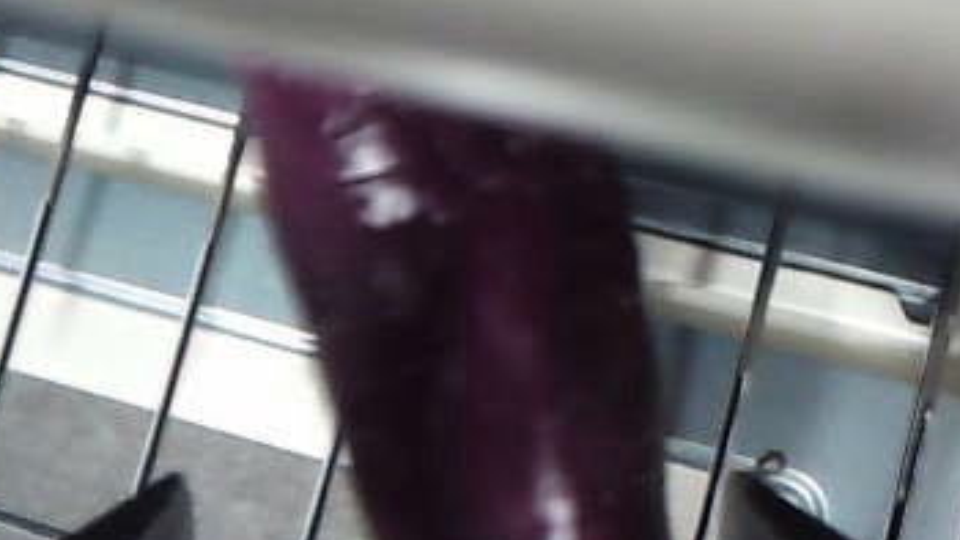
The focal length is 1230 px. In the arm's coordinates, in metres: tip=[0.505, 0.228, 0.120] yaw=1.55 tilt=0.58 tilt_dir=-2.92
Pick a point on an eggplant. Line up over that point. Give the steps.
Eggplant: pixel (459, 250)
Spot straight below the gripper: (465, 505)
Offset right in the image ≈ 0.002 m
Offset up in the image ≈ 0.023 m
Image right, in the arm's axes = (cos(yaw), sin(yaw)) = (cos(1.55), sin(1.55)) = (0.021, 1.000)
Image up, in the arm's axes = (-sin(yaw), cos(yaw)) = (-1.000, 0.021)
Move = offset right × image right + offset up × image up = 0.002 × (0.021, 1.000) + 0.023 × (-1.000, 0.021) = (-0.023, 0.002) m
Target = tip + move = (0.505, 0.228) + (-0.023, 0.002) = (0.482, 0.230) m
Distance to move = √((-0.023)² + 0.002²) = 0.023 m
Already lined up (within 0.02 m)? 0.023 ≥ 0.02, so no
